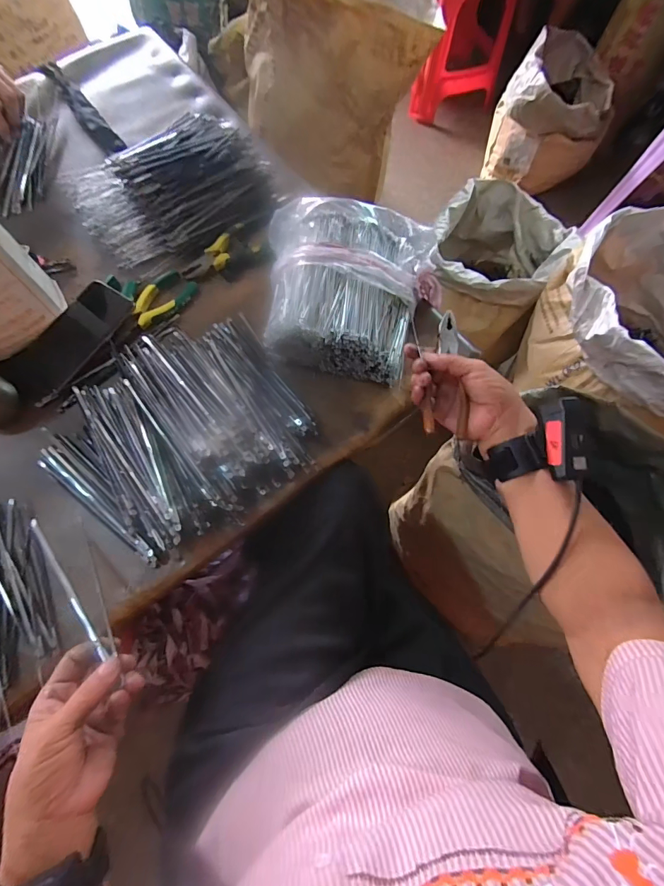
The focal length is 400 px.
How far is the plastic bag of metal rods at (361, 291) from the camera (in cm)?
50.1
